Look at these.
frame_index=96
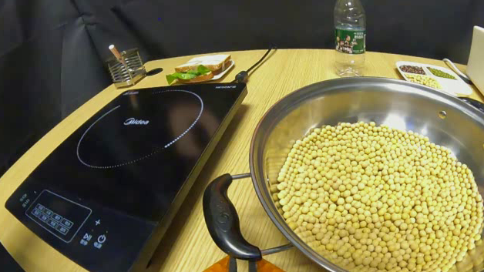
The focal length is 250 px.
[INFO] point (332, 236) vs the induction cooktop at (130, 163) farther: the induction cooktop at (130, 163)
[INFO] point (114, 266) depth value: 0.148 metres
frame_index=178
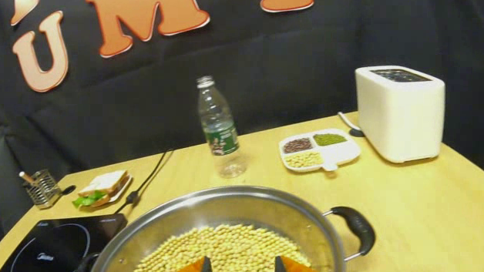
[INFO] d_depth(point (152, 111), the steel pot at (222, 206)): 0.426 metres
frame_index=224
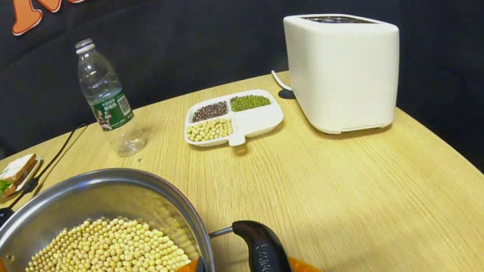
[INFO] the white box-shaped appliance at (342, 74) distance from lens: 0.254 metres
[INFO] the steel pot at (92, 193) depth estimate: 0.207 metres
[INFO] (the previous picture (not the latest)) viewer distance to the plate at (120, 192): 0.496 metres
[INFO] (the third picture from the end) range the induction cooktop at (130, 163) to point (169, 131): 0.066 metres
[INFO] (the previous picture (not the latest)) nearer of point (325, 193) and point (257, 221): point (257, 221)
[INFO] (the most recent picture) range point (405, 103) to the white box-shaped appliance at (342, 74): 0.627 metres
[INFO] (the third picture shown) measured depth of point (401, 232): 0.169 metres
